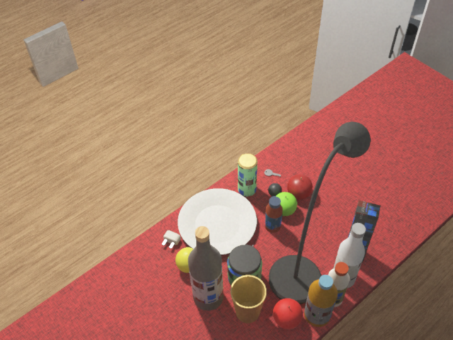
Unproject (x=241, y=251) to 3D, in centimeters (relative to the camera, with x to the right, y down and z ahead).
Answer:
(3.7, 19.9, 135.4)

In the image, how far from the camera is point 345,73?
253.9 centimetres

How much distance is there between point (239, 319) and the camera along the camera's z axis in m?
1.343

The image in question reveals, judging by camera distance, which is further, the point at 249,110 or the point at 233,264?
the point at 249,110

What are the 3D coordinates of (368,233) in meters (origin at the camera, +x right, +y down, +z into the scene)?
(0.342, 0.153, 1.337)

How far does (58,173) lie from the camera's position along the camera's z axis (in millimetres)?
2597

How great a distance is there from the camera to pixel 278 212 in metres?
1.436

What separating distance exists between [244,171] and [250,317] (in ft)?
1.273

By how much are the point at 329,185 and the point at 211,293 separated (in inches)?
20.08

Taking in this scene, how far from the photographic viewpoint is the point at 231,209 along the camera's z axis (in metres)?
1.549

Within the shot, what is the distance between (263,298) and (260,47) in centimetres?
211.6

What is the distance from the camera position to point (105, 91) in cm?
293.8

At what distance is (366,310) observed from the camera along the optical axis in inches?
84.47

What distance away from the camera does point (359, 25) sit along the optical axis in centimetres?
231.7

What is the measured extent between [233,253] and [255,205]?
0.795 ft

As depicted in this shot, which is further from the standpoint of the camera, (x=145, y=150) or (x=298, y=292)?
(x=145, y=150)

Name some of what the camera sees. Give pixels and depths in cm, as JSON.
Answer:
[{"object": "bottle", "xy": [273, 214], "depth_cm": 143.8}, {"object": "ball", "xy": [274, 189], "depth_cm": 154.9}]
